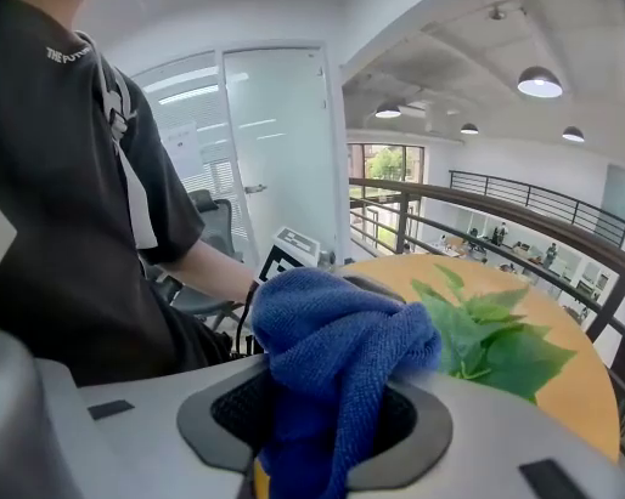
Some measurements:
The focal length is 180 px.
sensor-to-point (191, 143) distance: 1.35m
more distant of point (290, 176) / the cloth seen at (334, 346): Point (290, 176)
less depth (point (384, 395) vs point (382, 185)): Point (384, 395)
